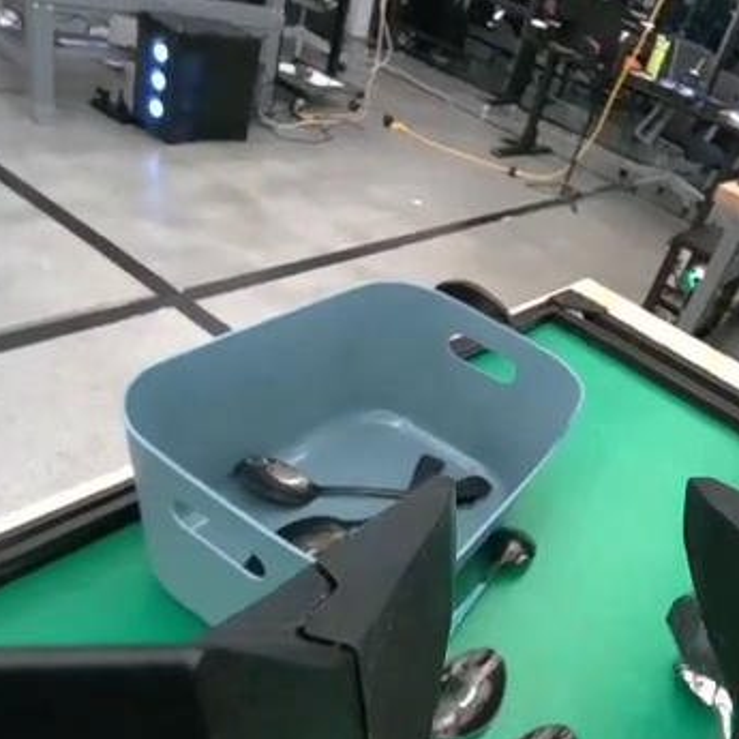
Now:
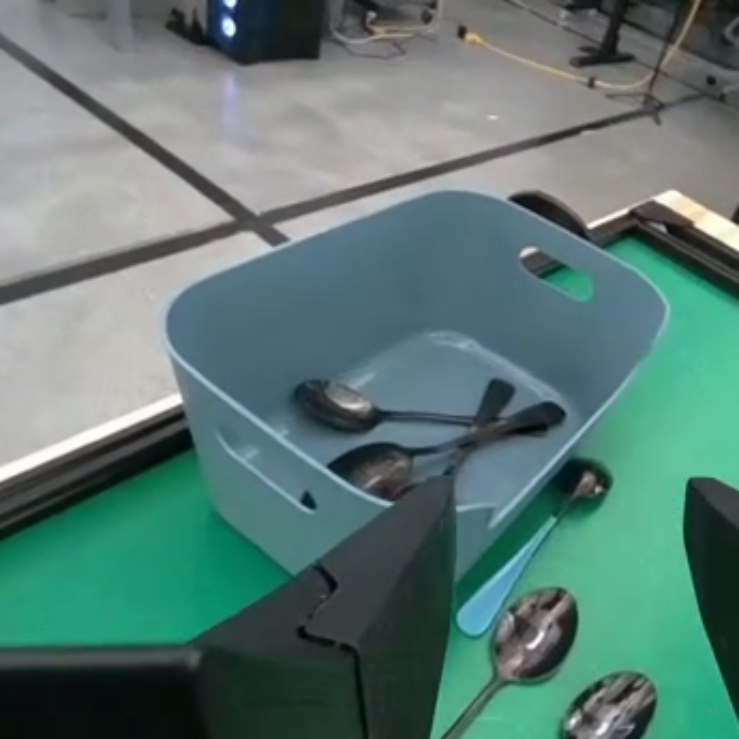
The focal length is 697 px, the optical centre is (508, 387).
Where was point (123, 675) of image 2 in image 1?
on the gripper
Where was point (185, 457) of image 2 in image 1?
[118, 535]
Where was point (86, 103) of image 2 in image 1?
[1, 176]
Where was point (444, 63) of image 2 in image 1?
[370, 149]
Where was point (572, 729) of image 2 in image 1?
out of view
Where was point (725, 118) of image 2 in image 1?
[636, 209]
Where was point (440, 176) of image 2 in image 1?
[364, 257]
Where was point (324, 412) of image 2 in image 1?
[263, 487]
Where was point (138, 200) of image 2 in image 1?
[51, 273]
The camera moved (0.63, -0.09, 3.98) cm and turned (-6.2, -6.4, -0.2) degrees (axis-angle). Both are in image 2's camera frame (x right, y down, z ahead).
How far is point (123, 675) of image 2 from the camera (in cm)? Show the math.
Match in image 1: it moves with the camera, so can't triangulate
Depth by eye ≈ 3.5 cm
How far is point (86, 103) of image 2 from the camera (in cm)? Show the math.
Match in image 1: (1, 176)
Lens distortion: too large to triangulate
Depth by eye ≈ 236.1 cm
